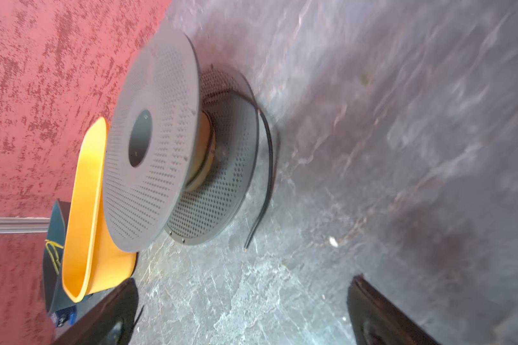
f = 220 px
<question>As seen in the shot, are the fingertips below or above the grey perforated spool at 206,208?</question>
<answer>below</answer>
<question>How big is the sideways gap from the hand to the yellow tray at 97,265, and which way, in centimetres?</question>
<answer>left by 17.9 cm</answer>
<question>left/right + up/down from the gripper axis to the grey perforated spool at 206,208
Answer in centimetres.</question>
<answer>left by 3.3 cm / down by 5.0 cm</answer>
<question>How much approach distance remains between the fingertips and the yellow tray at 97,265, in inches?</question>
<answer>5.3 in</answer>
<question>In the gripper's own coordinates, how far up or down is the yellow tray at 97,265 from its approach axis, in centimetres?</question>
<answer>down by 13.9 cm</answer>
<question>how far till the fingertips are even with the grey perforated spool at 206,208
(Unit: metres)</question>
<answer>0.125 m</answer>
